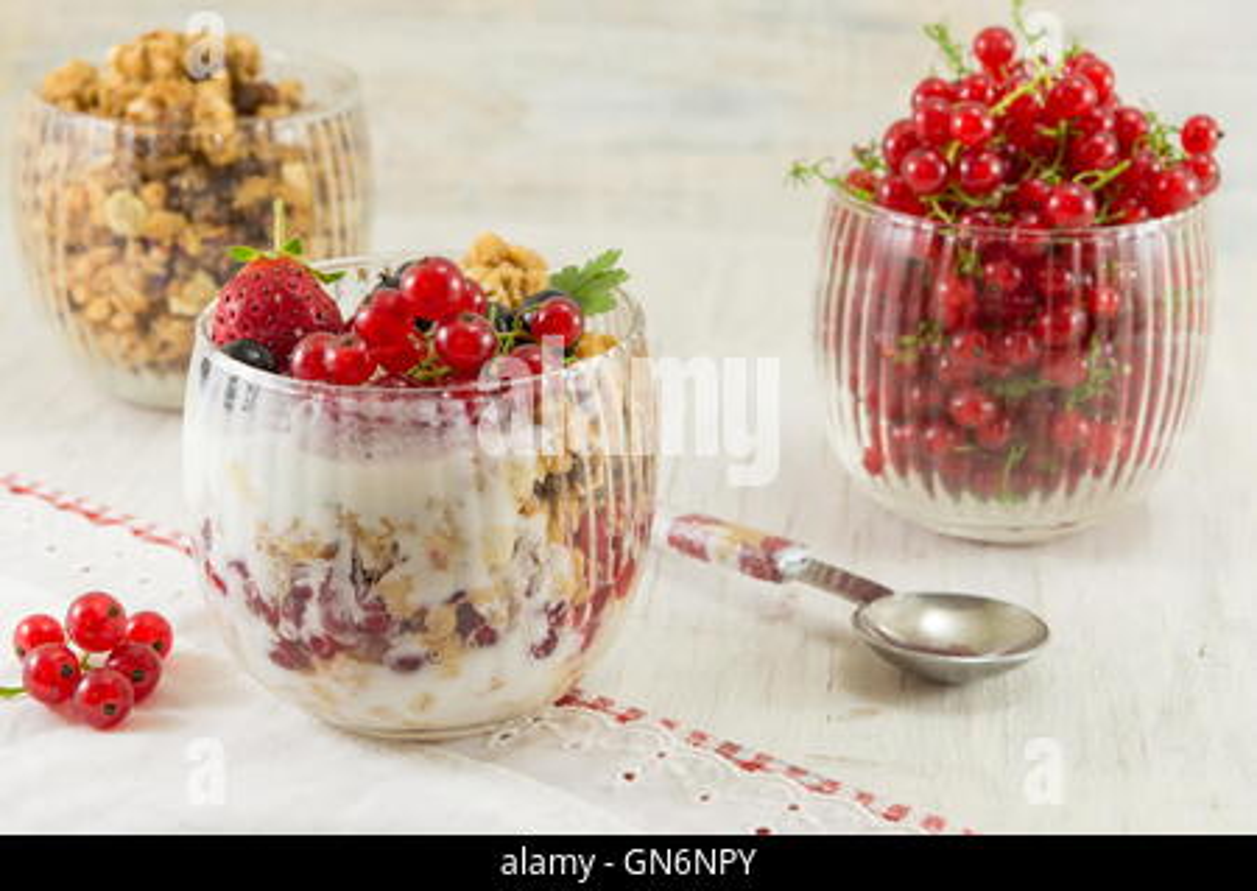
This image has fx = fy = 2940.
1. the spoon handle or the glass jar of granola @ (425, 518) nearer to camera
glass jar of granola
2. Distance of the strawberry from camera < 21cm?
no
3. Tell me which of the spot at (763, 375) and the spot at (1023, 465) sits nearer to the lens.
spot at (1023, 465)
4. whats closer to the camera the spoon bowl @ (951, 635) or the spot at (1244, 308)
spoon bowl @ (951, 635)
5. Estimate, in the real 3D scene, the distance from the glass jar of granola @ (425, 518) to the spoon handle @ (761, 557). (in centimeters)
11.0
6. Give me the range from the camera to the spot at (925, 705). (in centimeters)
55.5
7. Distance between the spoon bowl @ (951, 635) and the strawberry @ (275, 300) please
(in centimeters)
14.7
